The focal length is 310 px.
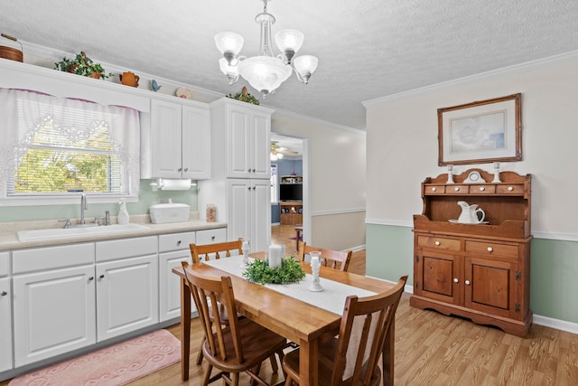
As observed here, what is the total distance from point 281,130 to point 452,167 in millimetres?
2407

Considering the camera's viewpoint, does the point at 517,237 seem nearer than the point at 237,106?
Yes

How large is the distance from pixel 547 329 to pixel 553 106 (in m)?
2.05

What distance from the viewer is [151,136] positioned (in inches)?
118

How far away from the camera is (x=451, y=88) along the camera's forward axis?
11.3ft

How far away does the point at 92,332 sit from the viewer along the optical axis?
7.80 feet

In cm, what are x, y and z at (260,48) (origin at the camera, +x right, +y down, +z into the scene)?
(-23, -115, 244)

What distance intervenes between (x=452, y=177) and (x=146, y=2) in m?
3.21

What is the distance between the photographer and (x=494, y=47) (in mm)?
2578

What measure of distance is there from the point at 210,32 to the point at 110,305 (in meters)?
2.29

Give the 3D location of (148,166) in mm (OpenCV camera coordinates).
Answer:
(-1388, -259, 3025)

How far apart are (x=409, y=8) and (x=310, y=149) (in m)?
3.21

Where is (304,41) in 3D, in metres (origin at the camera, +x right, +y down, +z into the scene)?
(0.13, -1.21, 2.45)

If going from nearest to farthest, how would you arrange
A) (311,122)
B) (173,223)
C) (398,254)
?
(173,223) → (398,254) → (311,122)

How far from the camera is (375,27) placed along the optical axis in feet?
7.39

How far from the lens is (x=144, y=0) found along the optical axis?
1942 mm

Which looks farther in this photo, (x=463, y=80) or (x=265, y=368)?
(x=463, y=80)

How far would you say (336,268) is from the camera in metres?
2.15

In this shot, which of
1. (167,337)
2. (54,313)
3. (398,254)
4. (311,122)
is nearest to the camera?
(54,313)

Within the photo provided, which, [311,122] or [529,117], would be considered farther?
[311,122]

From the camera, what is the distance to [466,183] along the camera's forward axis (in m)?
3.15

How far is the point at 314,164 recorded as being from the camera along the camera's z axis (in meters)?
5.26

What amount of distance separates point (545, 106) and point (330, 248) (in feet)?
12.0
